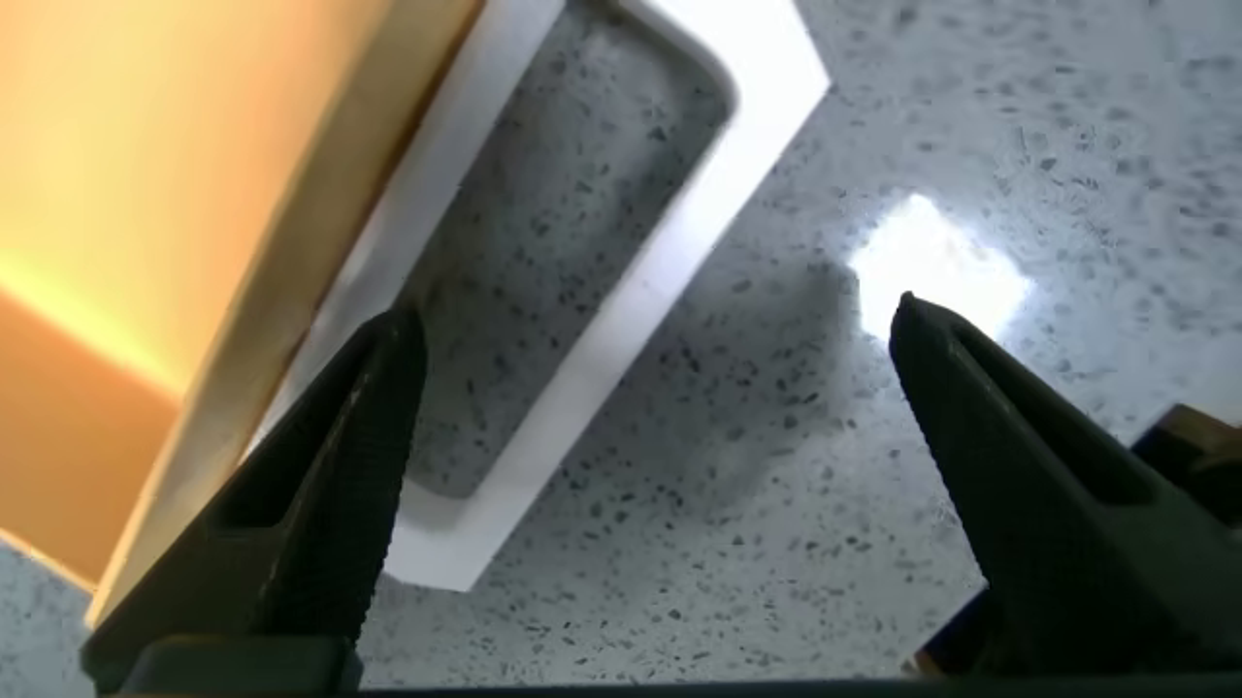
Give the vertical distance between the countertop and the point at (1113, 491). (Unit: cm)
Its height is 7.9 cm.
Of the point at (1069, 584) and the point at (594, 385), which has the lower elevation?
The point at (594, 385) is lower.
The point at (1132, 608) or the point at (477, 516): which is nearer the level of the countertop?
It's the point at (477, 516).
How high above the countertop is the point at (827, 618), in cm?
It's 0.0 cm up.
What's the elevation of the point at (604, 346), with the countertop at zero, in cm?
Its height is 2.8 cm.
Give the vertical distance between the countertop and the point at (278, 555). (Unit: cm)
It's 9.8 cm up.
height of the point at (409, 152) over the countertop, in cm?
Its height is 2.8 cm.
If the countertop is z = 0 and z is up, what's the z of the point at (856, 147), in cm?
It's 0.0 cm up.
